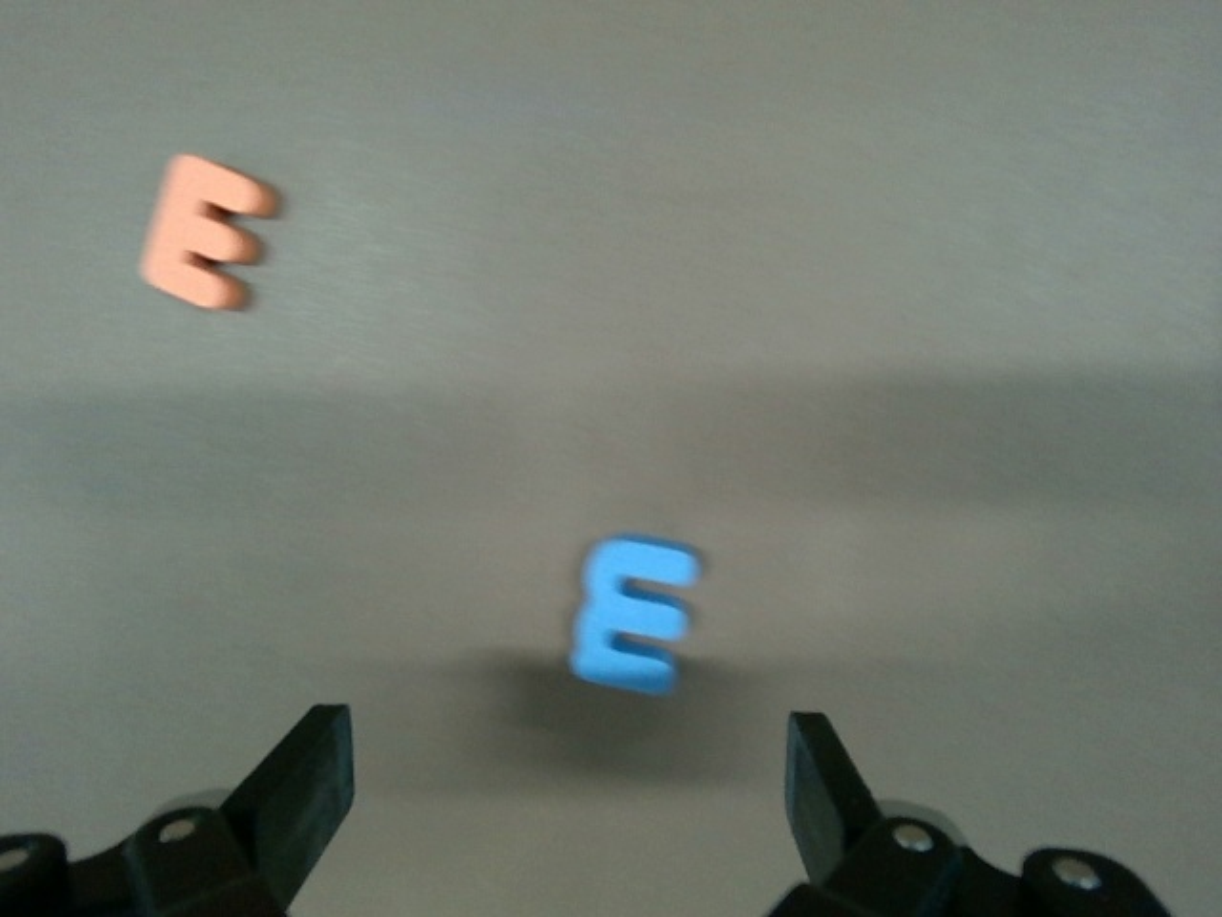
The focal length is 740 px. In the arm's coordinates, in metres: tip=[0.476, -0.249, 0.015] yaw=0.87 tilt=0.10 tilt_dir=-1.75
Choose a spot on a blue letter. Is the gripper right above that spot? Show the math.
Blue letter: at (617, 610)
Spot straight below the gripper: (583, 700)
Offset right in the image ≈ 0.010 m
Offset up in the image ≈ 0.027 m
Image right, in the arm's axes = (cos(yaw), sin(yaw)) = (cos(0.87), sin(0.87)) = (0.645, 0.764)
Image up, in the arm's axes = (-sin(yaw), cos(yaw)) = (-0.764, 0.645)
Move = offset right × image right + offset up × image up = 0.010 × (0.645, 0.764) + 0.027 × (-0.764, 0.645) = (-0.014, 0.025) m
New position = tip + move = (0.476, -0.249) + (-0.014, 0.025) = (0.462, -0.224) m
Distance to move = √((-0.014)² + 0.025²) = 0.029 m
Lined up (within 0.02 m)? 0.029 ≥ 0.02, so no
